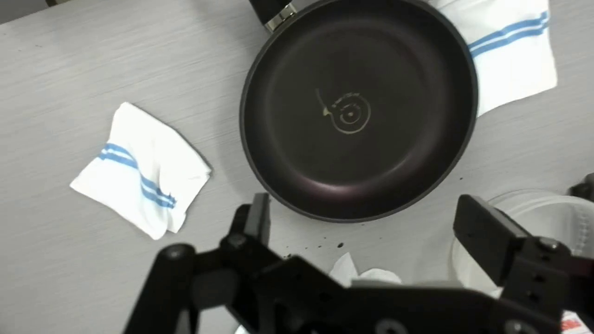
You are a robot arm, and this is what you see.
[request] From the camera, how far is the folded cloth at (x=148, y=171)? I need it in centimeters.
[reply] Its depth is about 46.3cm.
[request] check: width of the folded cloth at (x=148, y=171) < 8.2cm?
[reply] no
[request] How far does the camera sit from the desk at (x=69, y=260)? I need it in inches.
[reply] Somewhere near 22.2in.
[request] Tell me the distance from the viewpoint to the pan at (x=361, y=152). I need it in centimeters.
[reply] Looks like 49.9cm.
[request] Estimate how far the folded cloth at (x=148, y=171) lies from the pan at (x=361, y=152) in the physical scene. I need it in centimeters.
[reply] Roughly 30.0cm in a straight line.
